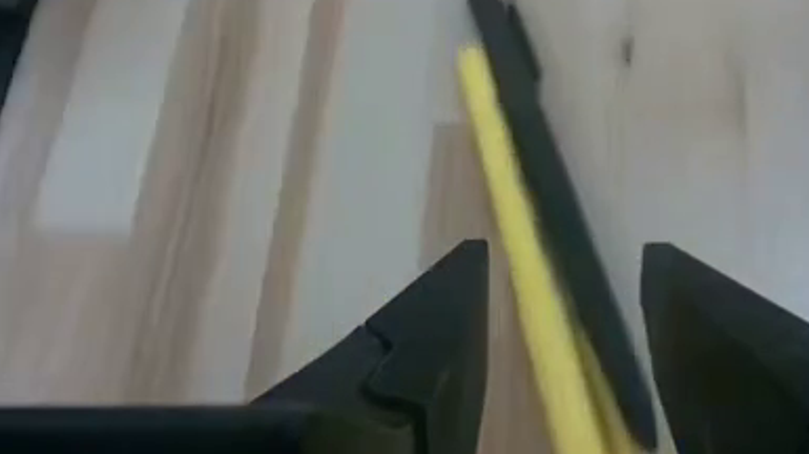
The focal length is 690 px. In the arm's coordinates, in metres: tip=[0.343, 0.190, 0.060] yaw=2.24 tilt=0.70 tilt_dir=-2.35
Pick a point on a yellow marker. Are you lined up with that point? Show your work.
Yellow marker: pixel (587, 427)
Where the gripper would land if lowered straight down: (572, 316)
Offset right in the image ≈ 0.003 m
Offset up in the image ≈ -0.027 m
Image right, in the arm's axes = (cos(yaw), sin(yaw)) = (cos(2.24), sin(2.24)) = (-0.620, 0.784)
Image up, in the arm's axes = (-sin(yaw), cos(yaw)) = (-0.784, -0.620)
Move = offset right × image right + offset up × image up = 0.003 × (-0.620, 0.784) + (-0.027) × (-0.784, -0.620) = (0.019, 0.019) m
Goal = tip + move = (0.343, 0.190) + (0.019, 0.019) = (0.362, 0.209) m
Distance to move = √(0.019² + 0.019²) = 0.027 m
Lined up (within 0.02 m)? 0.027 ≥ 0.02, so no
